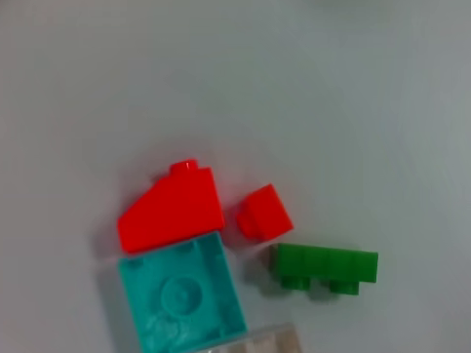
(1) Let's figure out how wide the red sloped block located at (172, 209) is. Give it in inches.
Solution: Something like 0.8 inches.
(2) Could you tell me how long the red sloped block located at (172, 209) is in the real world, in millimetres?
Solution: Roughly 31 millimetres at its longest.
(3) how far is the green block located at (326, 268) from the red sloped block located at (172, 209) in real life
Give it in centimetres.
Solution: About 5.1 centimetres apart.
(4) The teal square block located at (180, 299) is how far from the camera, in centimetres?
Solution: Estimated at 18.2 centimetres.
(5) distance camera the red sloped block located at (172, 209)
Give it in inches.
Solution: It's about 7.1 inches away.
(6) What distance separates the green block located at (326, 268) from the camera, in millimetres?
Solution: It's 184 millimetres away.
